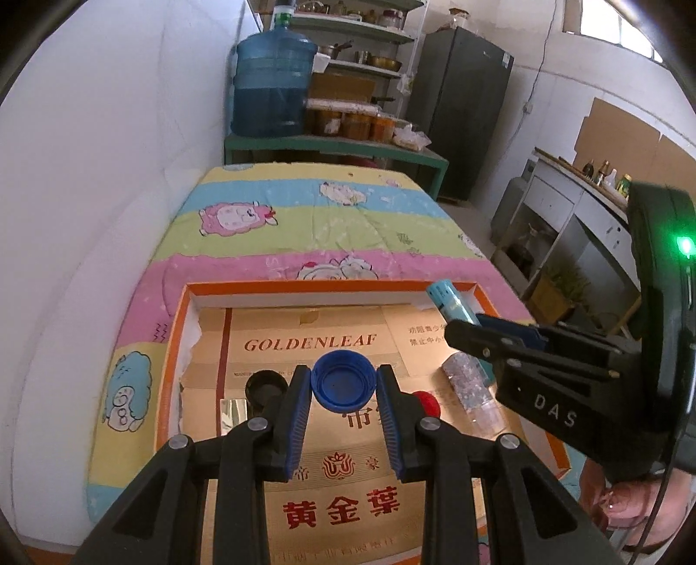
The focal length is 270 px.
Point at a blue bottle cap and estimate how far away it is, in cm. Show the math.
Location: (343, 382)
Edge pixels: (343, 349), (343, 413)
Size in the image = 413 - 349 = 64 px
Actual size ~ 2.9 cm
Depth = focal length * actual size / size in the image = 270 * 2.9 / 64 = 12.2 cm
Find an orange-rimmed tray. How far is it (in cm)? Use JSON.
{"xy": [304, 288], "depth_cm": 23.3}
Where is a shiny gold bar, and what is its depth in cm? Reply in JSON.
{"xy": [234, 415], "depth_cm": 14.6}
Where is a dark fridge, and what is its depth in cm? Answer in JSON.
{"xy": [465, 104], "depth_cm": 137.7}
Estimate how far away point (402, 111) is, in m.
1.567
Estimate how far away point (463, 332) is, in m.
0.149
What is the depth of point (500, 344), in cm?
11.9
